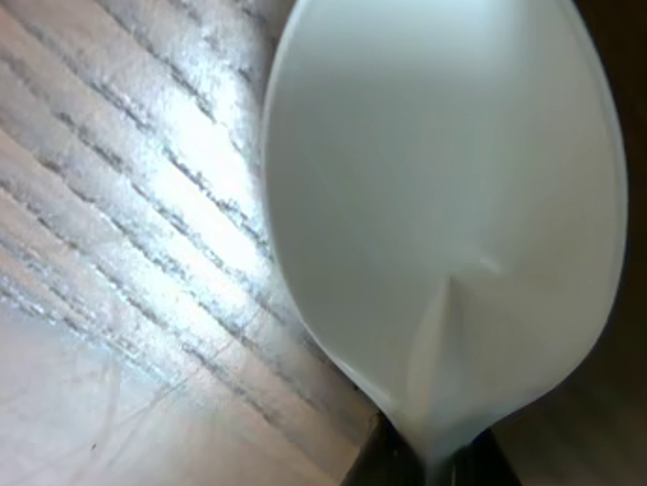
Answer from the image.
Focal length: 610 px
Q: Quick one: pixel (164,60) or pixel (6,411), which is farther out from the camera?
A) pixel (164,60) B) pixel (6,411)
A: B) pixel (6,411)
Q: What is the direct line distance between pixel (548,237) and pixel (126,280)?
A: 2 in.
Q: Pixel (6,411) and pixel (304,462): distance?
A) 4 in B) 2 in
A: B) 2 in
